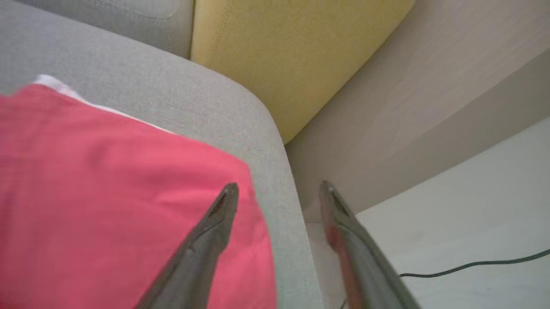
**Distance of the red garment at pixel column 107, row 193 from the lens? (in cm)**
14.2 centimeters

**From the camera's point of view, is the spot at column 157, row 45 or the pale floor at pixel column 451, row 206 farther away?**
the pale floor at pixel column 451, row 206

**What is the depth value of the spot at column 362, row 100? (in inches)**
18.0 inches

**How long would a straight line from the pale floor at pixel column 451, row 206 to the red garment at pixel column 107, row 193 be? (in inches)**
25.8 inches

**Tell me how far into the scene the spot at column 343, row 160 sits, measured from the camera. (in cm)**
48.7 centimeters

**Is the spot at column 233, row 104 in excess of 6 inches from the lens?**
yes

